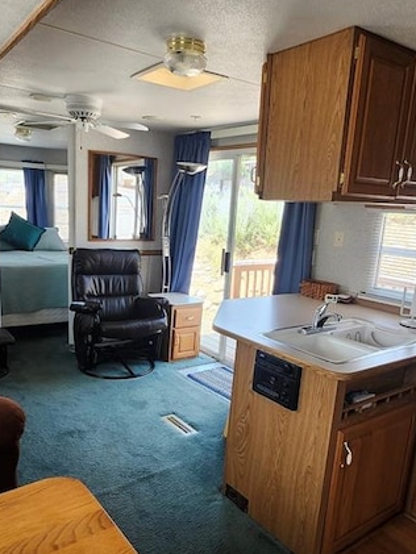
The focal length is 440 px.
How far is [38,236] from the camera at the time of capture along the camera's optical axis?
6.13 meters

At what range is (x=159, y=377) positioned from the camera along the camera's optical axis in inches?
157

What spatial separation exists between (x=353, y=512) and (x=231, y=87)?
2560mm

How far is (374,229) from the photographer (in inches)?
117

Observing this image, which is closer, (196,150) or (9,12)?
(9,12)

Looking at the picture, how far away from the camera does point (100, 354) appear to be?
4210mm

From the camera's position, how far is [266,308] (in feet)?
9.10

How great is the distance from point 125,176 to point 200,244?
46.0 inches

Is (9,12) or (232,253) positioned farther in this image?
(232,253)

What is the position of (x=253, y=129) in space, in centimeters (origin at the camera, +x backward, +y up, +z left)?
(-422, 137, -41)

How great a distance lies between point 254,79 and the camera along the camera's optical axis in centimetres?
271

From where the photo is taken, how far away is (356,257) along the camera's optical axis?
10.1ft

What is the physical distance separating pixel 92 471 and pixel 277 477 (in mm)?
1101

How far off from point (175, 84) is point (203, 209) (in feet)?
6.65

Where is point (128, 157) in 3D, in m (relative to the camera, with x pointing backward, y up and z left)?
(-4.95, 1.33, 0.91)

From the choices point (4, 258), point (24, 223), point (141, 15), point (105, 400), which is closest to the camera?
point (141, 15)

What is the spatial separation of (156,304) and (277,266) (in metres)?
1.30

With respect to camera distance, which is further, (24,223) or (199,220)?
(24,223)

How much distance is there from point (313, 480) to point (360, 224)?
179 centimetres

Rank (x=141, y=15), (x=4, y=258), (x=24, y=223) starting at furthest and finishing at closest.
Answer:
1. (x=24, y=223)
2. (x=4, y=258)
3. (x=141, y=15)

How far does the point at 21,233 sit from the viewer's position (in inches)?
242

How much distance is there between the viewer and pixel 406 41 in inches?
79.3

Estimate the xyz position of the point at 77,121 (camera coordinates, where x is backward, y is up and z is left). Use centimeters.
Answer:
(-349, 122, 105)
